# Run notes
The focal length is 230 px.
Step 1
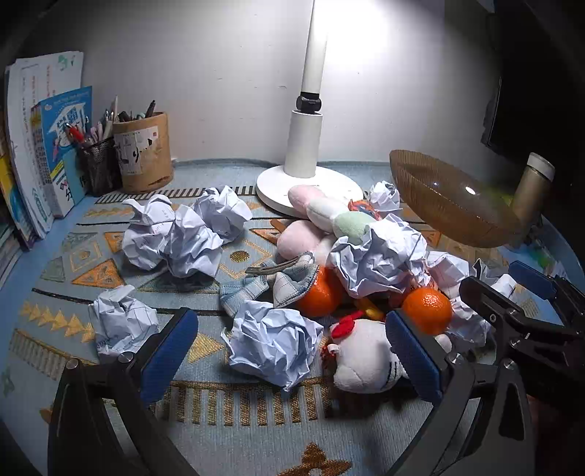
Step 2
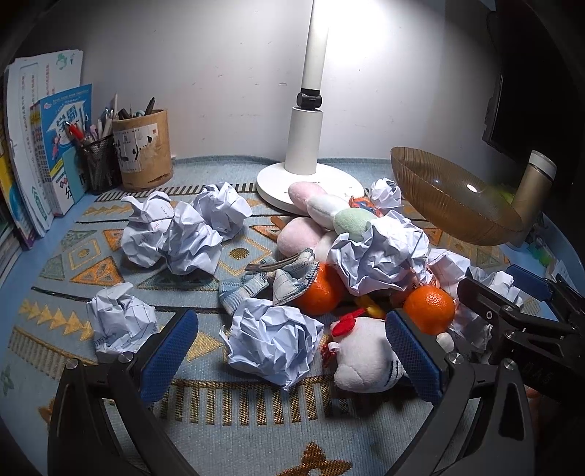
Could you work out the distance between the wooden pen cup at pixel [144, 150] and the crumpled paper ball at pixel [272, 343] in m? 0.318 meters.
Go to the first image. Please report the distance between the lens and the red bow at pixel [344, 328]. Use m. 0.131 meters.
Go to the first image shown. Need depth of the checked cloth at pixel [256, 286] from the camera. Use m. 0.164 meters.
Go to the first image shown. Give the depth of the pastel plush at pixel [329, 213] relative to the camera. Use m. 0.197 meters.
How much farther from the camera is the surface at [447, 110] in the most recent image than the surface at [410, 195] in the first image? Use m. 0.061 meters.
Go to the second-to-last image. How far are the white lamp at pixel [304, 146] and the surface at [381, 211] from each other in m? 0.145 meters.
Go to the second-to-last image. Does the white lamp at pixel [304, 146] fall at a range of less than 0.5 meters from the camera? Yes.
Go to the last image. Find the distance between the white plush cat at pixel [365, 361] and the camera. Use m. 0.103 meters.
